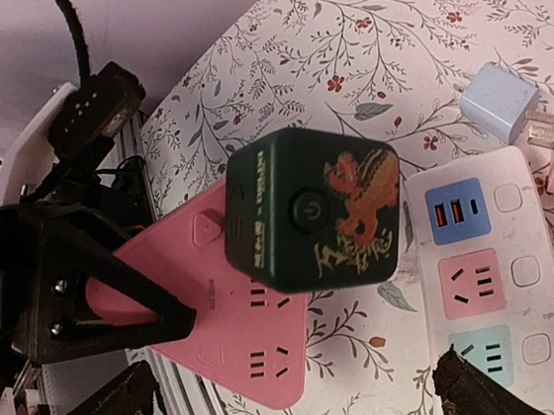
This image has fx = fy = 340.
* **nearest pick (the pink triangular socket block at pixel (241, 342), the dark green cube plug at pixel (311, 212)):** the dark green cube plug
* **the surface at (41, 215) range from camera:** 12.6 cm
* **viewer distance to the surface at (498, 19):** 20.8 cm
* **more remote of the surface at (390, 222) and the surface at (193, 178):** the surface at (193, 178)
* **the surface at (247, 18) z distance from camera:** 41.2 cm
